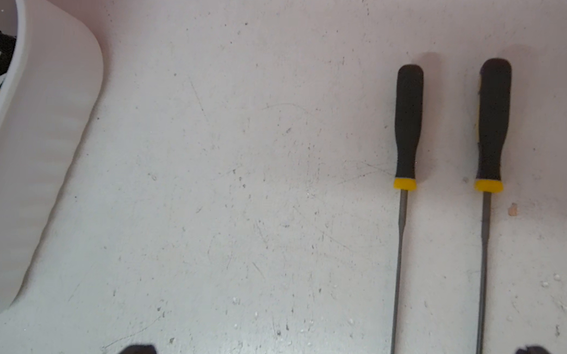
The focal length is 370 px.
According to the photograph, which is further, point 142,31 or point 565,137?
point 142,31

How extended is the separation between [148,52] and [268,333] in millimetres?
198

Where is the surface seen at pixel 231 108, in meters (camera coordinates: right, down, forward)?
(-0.032, -0.043, 0.248)

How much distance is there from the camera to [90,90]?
28.3 centimetres

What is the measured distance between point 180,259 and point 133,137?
0.089m

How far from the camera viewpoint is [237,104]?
246 mm

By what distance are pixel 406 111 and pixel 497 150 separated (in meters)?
0.049

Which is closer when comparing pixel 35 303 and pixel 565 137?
pixel 565 137

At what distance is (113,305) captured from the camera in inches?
10.87

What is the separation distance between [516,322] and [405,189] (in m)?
0.083

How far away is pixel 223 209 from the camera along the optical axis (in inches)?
9.65

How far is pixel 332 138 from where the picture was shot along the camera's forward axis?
218 mm

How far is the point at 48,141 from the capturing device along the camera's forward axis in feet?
0.889

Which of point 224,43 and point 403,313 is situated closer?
point 403,313

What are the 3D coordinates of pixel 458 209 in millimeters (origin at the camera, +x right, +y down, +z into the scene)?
(94, 17, 185)

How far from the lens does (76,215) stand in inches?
11.62

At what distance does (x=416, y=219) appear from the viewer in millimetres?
194

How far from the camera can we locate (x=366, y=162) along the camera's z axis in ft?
0.683

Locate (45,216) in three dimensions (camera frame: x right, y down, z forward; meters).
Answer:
(-0.166, 0.026, 0.295)

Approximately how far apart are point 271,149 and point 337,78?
0.191ft

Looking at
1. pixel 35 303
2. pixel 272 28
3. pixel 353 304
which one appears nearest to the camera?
pixel 353 304

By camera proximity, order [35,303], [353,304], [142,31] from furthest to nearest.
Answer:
[35,303]
[142,31]
[353,304]

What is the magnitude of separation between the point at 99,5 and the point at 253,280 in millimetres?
228
